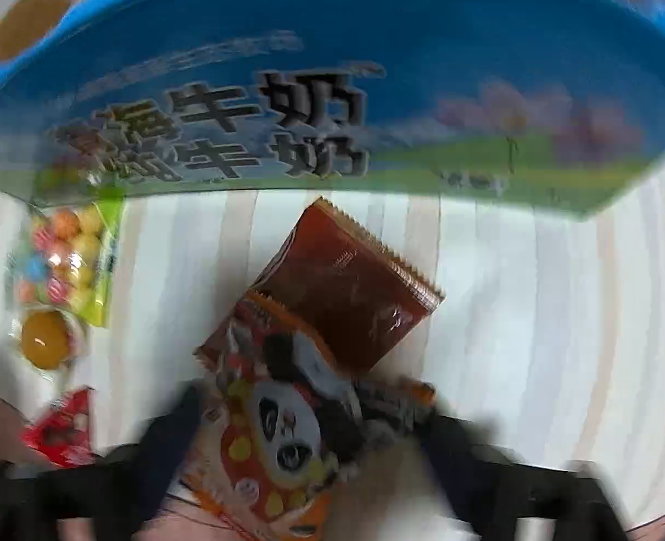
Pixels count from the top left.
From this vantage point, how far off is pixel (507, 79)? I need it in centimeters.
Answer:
Around 7.4 centimetres.
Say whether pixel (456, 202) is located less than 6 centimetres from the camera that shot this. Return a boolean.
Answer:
false
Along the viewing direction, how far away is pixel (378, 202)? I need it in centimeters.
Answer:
It's about 13.5 centimetres away.
